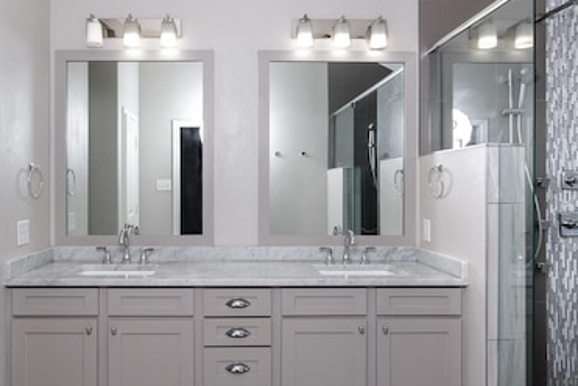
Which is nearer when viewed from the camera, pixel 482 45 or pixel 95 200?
pixel 482 45

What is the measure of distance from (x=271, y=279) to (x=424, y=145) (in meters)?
1.22

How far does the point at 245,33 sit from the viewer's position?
3.56m

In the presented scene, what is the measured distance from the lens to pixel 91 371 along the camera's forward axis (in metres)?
2.91

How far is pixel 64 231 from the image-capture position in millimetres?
3471

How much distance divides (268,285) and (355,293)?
0.41m

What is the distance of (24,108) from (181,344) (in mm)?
1377

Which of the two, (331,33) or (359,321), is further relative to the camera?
(331,33)

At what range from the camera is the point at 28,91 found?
10.1ft

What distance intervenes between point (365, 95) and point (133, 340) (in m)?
1.83

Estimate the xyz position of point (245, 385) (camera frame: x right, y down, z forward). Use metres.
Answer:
(-0.21, 0.91, 2.99)

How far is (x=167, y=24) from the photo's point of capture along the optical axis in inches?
135

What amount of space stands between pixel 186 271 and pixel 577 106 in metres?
2.28

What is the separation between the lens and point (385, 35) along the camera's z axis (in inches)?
140

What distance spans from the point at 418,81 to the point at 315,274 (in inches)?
50.8

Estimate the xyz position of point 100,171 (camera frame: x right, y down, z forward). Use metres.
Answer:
(-1.06, -0.12, 3.49)

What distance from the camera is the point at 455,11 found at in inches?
142

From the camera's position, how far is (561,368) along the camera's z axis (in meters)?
3.60

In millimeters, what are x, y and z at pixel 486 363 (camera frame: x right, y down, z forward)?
(852, 740, 2840)

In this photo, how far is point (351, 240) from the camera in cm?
358

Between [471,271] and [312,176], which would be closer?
[471,271]
